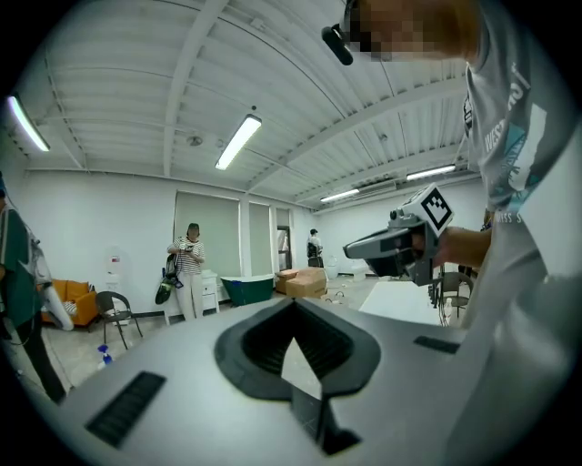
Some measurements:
What's the difference between how far the point at (335, 235) is and how far the point at (386, 311) is from the camera?

around 4.05 m

Looking at this photo, what's the depth of the point at (246, 267)?

around 3.30 m

Find how much deeper the point at (240, 265) is than the point at (357, 152) in this image.

around 1.05 m

Say how far the point at (357, 152) is from the point at (240, 265).

around 3.64 m

is the point at (397, 270) further away than 0.5 m from cam

no

What is the depth value of the point at (208, 290)?

around 2.13 m

